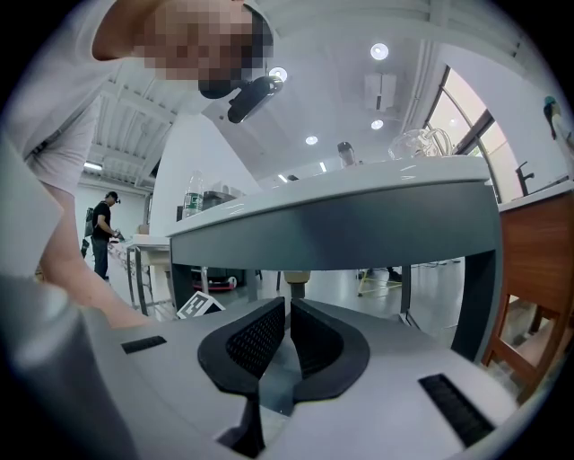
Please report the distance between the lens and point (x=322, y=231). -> 14.4 centimeters
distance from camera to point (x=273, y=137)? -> 504.8 centimeters
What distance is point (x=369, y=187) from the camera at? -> 12.2 centimeters
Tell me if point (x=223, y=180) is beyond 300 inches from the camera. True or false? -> false
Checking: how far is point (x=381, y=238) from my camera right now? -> 11.8 centimeters
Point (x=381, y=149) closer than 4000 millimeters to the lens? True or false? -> false
